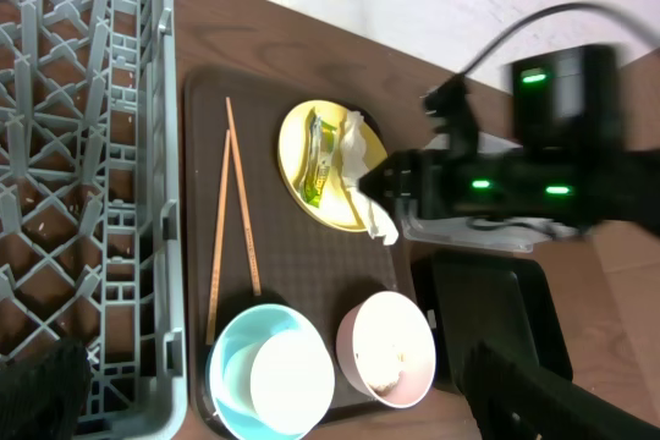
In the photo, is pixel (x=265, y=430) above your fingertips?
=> No.
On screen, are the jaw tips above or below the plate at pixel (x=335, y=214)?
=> Below.
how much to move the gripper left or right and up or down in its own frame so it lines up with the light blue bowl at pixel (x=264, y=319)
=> Left: 0.01 metres; down: 0.17 metres.
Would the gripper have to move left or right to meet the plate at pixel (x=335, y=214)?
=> Right!
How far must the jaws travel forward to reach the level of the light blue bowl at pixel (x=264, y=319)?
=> Approximately 0.22 metres.
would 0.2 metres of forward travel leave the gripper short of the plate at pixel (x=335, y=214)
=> yes
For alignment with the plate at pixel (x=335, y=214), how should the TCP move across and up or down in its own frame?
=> Right: 0.08 metres; down: 0.14 metres.
